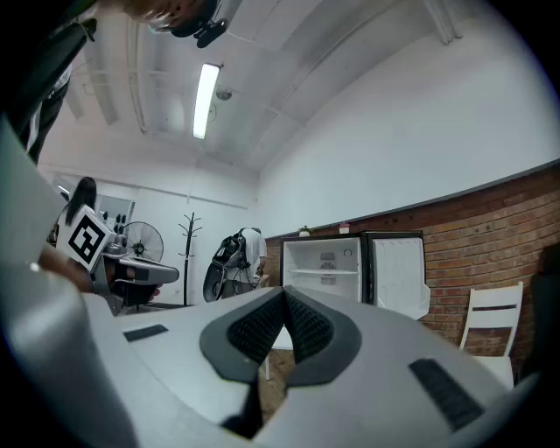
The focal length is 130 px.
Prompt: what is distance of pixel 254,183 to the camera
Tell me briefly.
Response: Depth: 10.1 feet.

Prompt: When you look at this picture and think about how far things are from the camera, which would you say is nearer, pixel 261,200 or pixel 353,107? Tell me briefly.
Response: The nearer one is pixel 353,107.

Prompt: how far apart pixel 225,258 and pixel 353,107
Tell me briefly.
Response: Around 7.3 feet.

